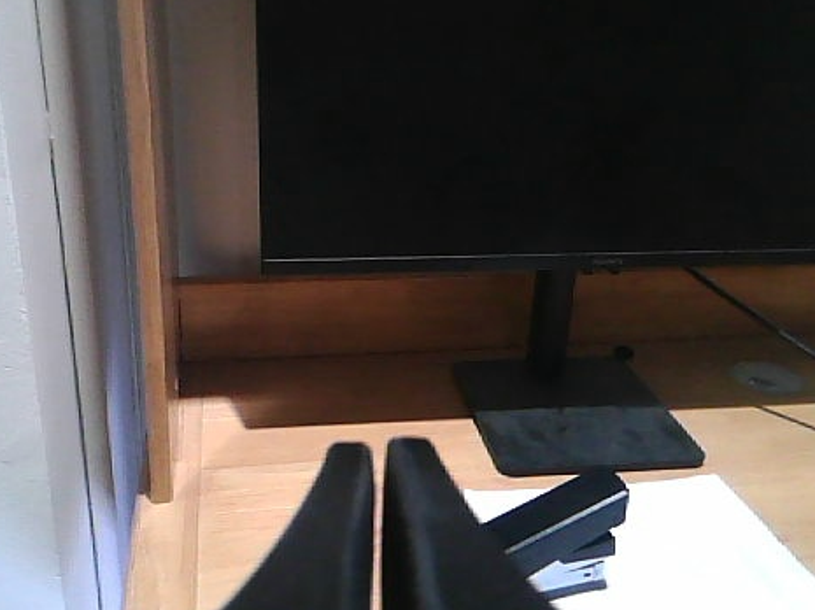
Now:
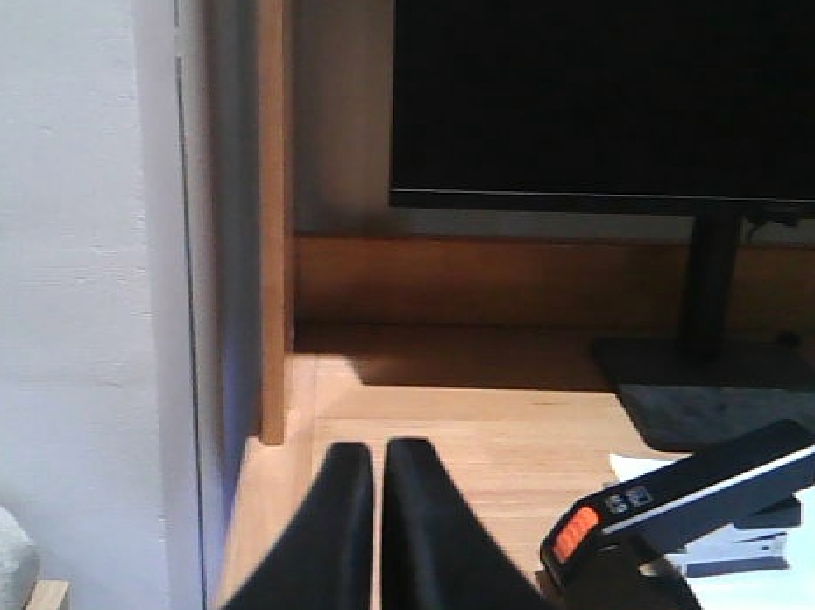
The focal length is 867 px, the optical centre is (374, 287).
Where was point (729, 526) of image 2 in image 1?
[557, 562]
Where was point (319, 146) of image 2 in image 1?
[193, 195]
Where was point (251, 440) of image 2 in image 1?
[141, 499]
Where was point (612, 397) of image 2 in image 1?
[471, 423]
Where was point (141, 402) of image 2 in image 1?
[32, 476]
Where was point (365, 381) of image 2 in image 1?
[248, 424]
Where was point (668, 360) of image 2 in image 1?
[520, 382]
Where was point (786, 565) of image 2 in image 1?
[605, 585]
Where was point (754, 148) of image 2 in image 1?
[580, 211]
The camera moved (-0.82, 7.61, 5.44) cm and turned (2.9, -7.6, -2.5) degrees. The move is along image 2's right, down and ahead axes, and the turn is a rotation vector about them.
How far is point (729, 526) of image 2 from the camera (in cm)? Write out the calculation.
In image 1: (557, 562)
Lens distortion: small
Corrected for the turn = (557, 562) rotated by (-2.9, 7.6, 2.5) degrees = (672, 633)
Parallax in y = 633 - 526 = 107 px
Pixels from centre = 633 - 287 = 346 px
Depth = (focal length * move down - pixels from centre * move ahead) / parallax = (867 * 7.61 - 346 * 5.44) / 107 = (6597.87 - 1882.24) / 107 = 4715.63 / 107 = 44.1 cm
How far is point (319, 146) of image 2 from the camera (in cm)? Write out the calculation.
In image 1: (193, 195)
Lens distortion: small
Corrected for the turn = (193, 195) rotated by (-2.9, 7.6, 2.5) degrees = (314, 235)
Parallax in y = 235 - 146 = 89 px
Pixels from centre = 235 - 287 = -52 px
Depth = (focal length * move down - pixels from centre * move ahead) / parallax = (867 * 7.61 - (-52) * 5.44) / 89 = (6597.87 - (-282.88)) / 89 = 6880.75 / 89 = 77.3 cm
